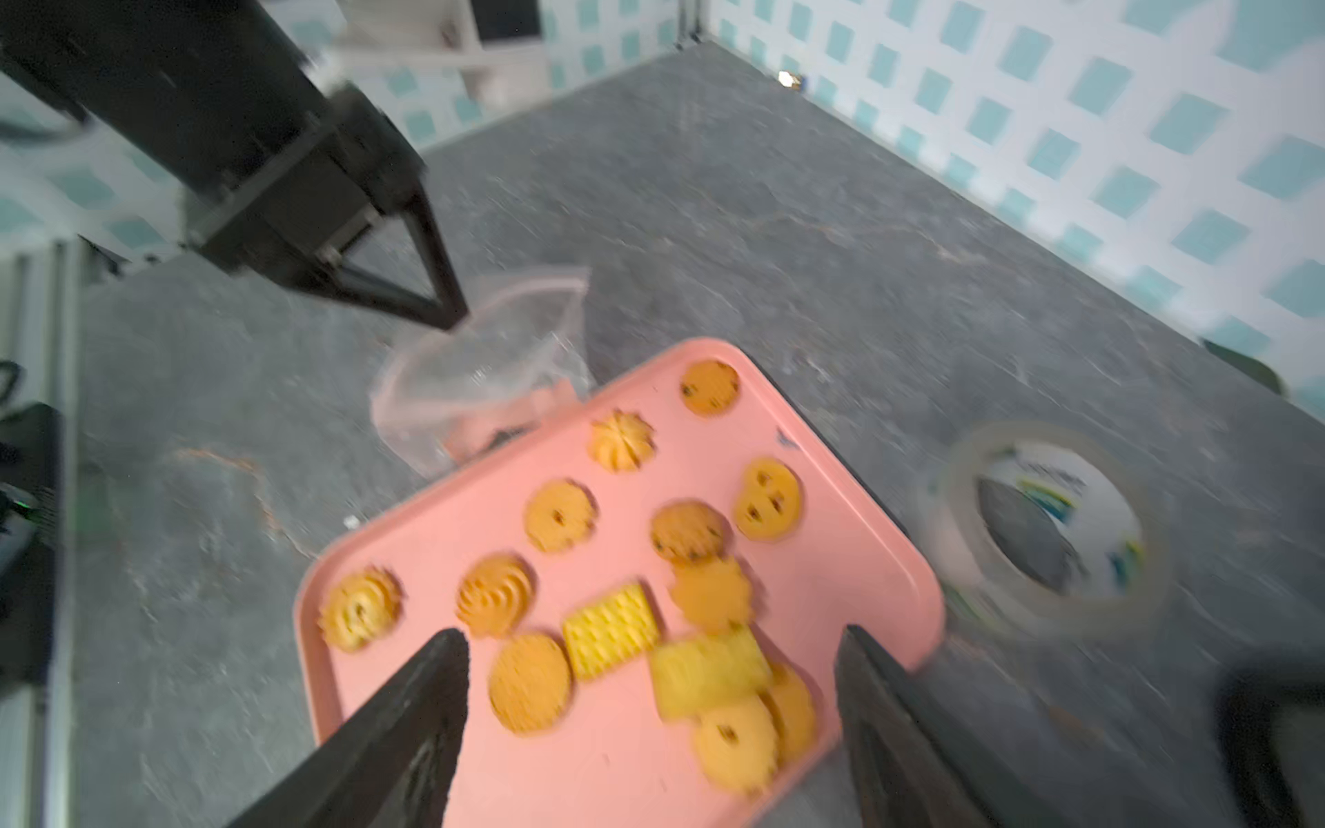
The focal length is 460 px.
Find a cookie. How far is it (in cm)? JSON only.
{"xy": [531, 671], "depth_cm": 23.9}
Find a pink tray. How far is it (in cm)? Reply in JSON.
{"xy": [609, 769], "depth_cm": 22.4}
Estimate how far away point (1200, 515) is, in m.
0.28
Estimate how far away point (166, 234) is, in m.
0.48
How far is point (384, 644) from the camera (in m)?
0.26
